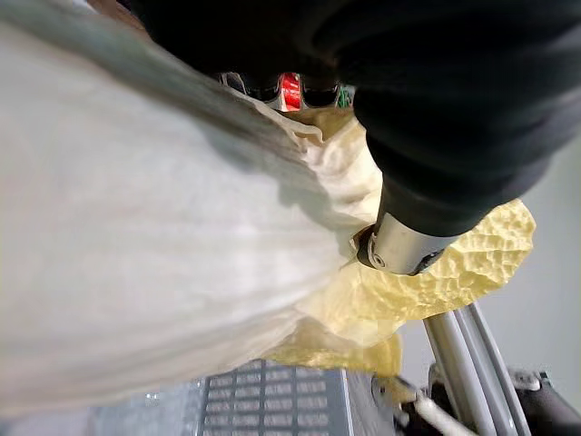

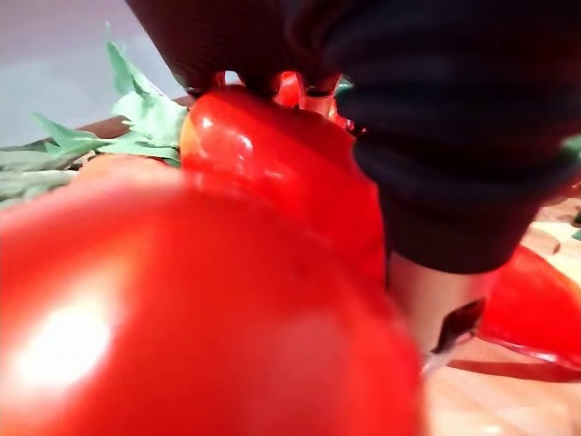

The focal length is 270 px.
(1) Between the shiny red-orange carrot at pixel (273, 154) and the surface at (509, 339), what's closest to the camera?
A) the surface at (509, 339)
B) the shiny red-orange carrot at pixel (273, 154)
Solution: B
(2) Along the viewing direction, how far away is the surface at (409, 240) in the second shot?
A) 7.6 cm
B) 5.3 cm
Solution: A
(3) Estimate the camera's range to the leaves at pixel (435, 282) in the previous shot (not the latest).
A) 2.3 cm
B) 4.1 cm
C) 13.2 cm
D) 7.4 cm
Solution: C
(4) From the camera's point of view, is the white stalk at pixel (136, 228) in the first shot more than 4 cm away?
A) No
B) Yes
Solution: B
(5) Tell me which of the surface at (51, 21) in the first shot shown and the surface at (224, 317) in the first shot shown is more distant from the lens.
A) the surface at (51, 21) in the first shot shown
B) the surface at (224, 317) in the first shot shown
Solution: B
